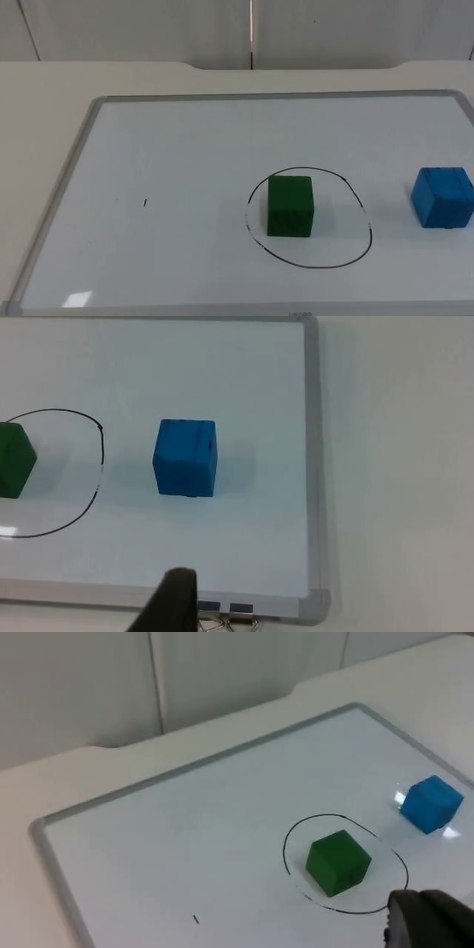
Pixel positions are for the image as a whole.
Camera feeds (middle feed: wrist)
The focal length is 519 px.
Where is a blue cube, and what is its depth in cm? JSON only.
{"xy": [186, 459], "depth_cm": 43.3}
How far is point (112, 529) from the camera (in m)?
0.452
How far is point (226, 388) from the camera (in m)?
0.561
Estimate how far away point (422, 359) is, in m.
0.585
